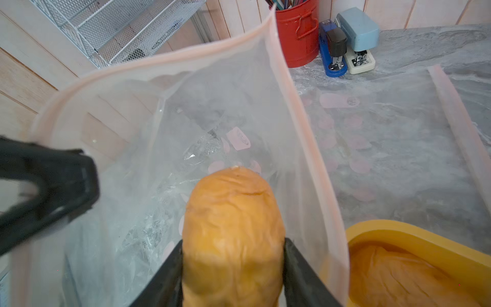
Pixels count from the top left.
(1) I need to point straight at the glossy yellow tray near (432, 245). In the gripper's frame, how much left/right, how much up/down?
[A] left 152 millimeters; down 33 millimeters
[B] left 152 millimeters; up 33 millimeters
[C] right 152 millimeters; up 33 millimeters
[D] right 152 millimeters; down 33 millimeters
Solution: D
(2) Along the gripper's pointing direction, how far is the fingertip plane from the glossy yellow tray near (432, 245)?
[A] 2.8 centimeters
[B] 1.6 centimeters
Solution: A
